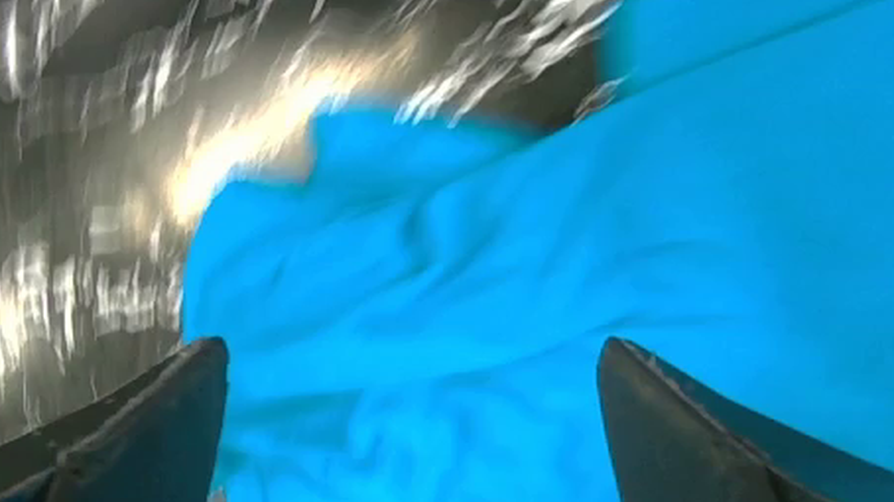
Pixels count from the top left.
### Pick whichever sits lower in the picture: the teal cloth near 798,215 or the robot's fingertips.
the robot's fingertips

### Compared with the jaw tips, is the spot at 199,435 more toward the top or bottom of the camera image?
bottom

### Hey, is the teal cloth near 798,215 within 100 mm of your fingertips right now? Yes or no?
no

